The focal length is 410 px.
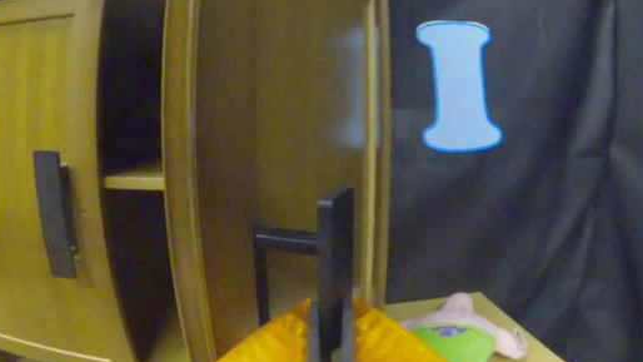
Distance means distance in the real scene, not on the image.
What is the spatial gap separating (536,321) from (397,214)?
22.50 inches

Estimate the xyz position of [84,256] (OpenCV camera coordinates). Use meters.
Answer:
(-0.250, 0.097, 0.367)

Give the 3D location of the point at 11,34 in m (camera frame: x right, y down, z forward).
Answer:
(-0.336, -0.164, 0.307)

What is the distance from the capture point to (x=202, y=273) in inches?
5.73

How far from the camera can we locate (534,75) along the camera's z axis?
77.5cm

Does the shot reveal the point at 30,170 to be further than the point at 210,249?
Yes

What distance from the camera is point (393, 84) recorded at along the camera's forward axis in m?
0.765

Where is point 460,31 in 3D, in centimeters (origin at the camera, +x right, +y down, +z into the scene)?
(29.5, -34.9, 75.1)

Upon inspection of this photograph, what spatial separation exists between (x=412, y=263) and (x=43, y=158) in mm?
732

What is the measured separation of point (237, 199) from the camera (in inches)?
6.35

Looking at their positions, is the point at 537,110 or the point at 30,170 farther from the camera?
the point at 537,110

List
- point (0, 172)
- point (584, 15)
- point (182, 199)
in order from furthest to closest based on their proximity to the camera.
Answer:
point (584, 15) → point (0, 172) → point (182, 199)

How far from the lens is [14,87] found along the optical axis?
32.2cm

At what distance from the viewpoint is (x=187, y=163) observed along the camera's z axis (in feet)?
0.447

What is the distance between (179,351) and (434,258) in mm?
572

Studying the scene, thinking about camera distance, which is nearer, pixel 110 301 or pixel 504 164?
pixel 110 301

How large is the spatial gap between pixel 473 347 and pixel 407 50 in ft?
2.062

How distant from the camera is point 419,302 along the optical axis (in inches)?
33.52

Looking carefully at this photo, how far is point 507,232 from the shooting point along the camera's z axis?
0.846 meters

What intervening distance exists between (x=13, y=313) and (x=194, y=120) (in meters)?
0.476

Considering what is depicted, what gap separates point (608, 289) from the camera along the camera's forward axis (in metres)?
0.837

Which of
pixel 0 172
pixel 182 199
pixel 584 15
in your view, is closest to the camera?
pixel 182 199

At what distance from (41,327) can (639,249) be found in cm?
116.5
